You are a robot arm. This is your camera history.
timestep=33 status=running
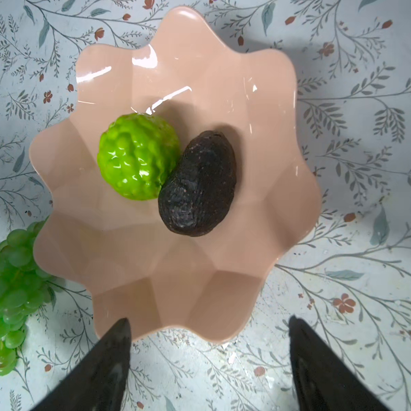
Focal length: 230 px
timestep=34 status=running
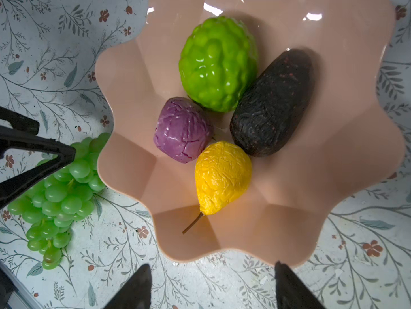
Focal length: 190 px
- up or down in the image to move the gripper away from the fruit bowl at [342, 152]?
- Down
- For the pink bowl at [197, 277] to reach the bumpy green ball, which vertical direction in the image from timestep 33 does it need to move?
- Up
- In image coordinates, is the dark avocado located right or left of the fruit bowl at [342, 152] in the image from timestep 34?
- Left
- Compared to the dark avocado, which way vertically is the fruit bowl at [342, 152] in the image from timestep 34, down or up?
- Down
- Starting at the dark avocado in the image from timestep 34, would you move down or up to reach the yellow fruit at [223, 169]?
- Down
